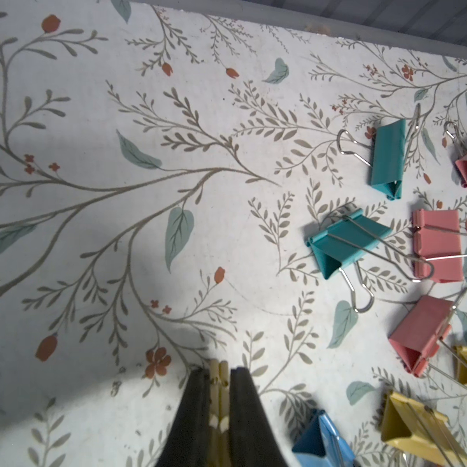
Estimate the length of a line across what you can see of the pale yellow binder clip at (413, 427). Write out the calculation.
Actual size ≈ 5.0 cm
Edge pixels: (383, 415), (463, 448)
Size in pixels = √((463 − 383)² + (448 − 415)²) = 87 px
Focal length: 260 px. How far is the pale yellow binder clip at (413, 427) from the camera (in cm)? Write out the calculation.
Depth = focal length × actual size / size in pixels = 260 × 5.0 / 87 = 14.9 cm
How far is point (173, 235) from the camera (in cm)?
13.8
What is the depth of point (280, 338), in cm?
14.9
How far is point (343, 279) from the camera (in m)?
0.173
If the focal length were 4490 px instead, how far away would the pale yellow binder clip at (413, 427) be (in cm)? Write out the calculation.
Depth = focal length × actual size / size in pixels = 4490 × 5.0 / 87 = 258.0 cm
